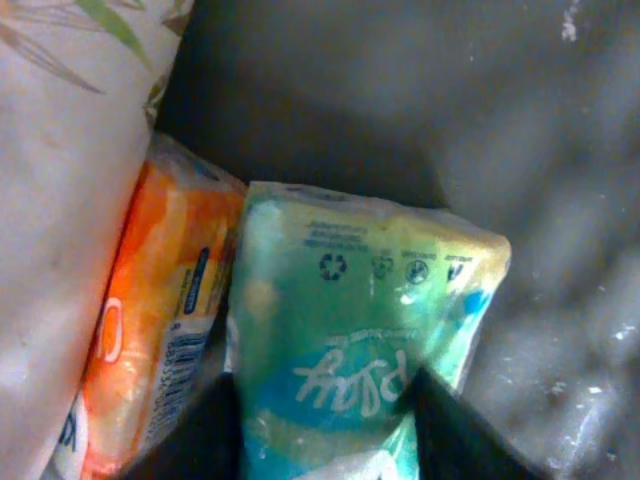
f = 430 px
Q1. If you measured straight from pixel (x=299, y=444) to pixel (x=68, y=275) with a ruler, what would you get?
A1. approximately 53 mm

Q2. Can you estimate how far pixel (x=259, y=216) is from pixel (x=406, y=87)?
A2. approximately 49 mm

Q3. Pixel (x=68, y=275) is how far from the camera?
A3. approximately 80 mm

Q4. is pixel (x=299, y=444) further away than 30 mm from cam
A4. yes

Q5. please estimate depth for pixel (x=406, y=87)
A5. approximately 98 mm

